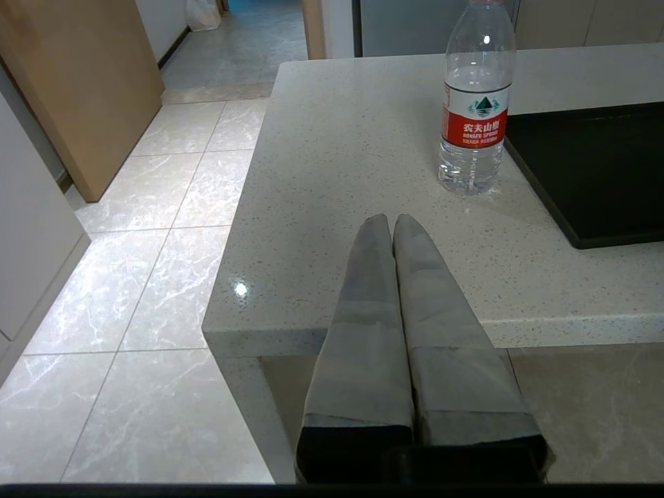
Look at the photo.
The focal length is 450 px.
Point (252, 283) appears at a camera distance of 0.44 m.
Between point (427, 82) and point (254, 81), the one closer to the camera is point (427, 82).
Ranking point (23, 312) and point (48, 22) by depth, the farther comes out as point (48, 22).
From the lens, point (115, 232) is about 1.95 m away.
From the lens, point (582, 420) is about 1.11 m away.
